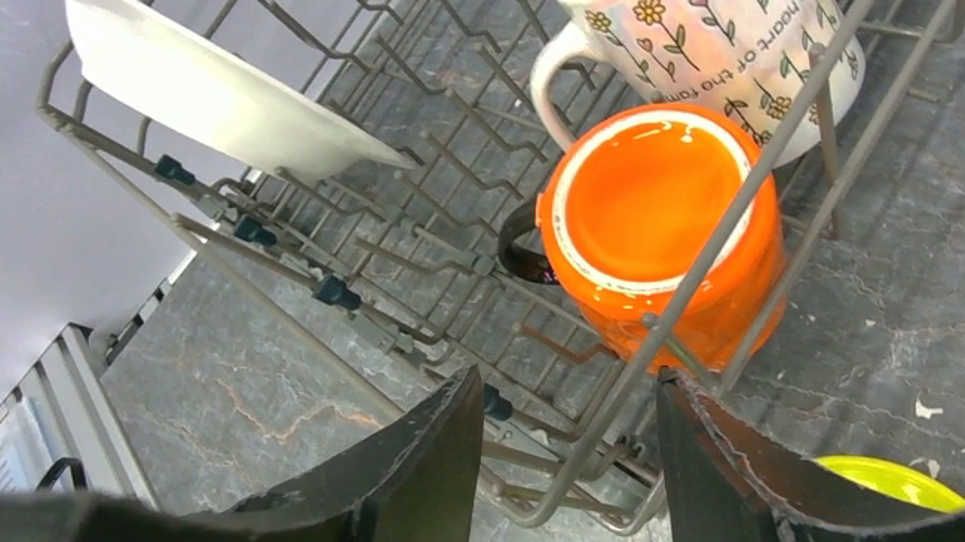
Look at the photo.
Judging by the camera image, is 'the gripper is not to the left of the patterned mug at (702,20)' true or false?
false
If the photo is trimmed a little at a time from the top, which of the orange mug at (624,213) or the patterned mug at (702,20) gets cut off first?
the patterned mug
